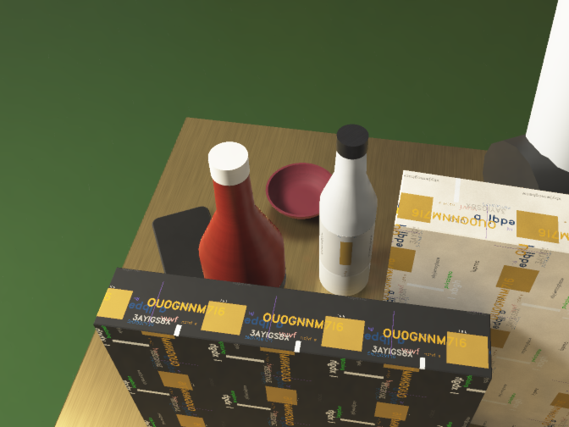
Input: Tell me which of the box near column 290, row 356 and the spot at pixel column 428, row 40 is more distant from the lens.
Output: spot at pixel column 428, row 40
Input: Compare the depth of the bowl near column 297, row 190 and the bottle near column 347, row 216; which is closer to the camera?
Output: bottle
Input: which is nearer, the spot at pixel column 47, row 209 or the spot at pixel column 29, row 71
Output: spot at pixel column 47, row 209
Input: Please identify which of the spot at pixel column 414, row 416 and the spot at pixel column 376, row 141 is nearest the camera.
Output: spot at pixel column 414, row 416
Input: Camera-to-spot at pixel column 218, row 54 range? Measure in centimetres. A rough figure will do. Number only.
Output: 231
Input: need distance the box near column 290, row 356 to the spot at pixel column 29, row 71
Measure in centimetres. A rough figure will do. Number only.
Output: 210
